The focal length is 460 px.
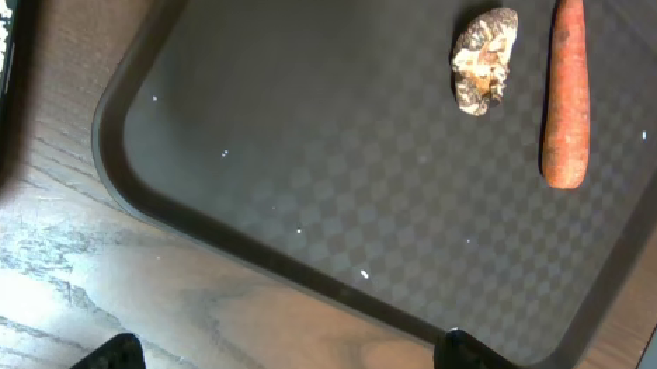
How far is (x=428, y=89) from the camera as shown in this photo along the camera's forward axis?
30.1 centimetres

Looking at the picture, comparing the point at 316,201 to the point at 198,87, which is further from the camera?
the point at 316,201

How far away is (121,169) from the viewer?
0.777 ft

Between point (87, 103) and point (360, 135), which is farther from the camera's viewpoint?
point (360, 135)

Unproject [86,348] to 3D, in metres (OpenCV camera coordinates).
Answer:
(-0.138, 0.094, 0.246)

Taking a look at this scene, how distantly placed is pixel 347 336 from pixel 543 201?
7.16 inches

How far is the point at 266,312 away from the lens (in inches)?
11.25

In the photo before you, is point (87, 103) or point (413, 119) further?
point (413, 119)

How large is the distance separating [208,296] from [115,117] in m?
0.116

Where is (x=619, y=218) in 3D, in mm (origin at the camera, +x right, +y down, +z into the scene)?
(241, 28, 396)

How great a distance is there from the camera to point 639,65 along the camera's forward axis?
374 millimetres

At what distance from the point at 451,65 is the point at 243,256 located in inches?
7.07

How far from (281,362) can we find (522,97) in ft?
0.812

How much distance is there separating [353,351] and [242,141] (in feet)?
0.546

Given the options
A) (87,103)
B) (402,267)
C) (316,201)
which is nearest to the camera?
(87,103)

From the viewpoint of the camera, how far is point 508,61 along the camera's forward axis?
1.059 feet

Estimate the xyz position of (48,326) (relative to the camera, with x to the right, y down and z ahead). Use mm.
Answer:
(-154, 78, 236)

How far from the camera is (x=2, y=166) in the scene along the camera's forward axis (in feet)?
0.706

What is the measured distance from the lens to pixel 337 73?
10.83 inches

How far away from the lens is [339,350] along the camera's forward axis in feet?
1.025

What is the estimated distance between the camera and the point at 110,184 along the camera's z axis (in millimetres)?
235

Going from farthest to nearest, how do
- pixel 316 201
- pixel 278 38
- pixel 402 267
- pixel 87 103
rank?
pixel 402 267 > pixel 316 201 > pixel 278 38 > pixel 87 103

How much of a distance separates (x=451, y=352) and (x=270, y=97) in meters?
0.198
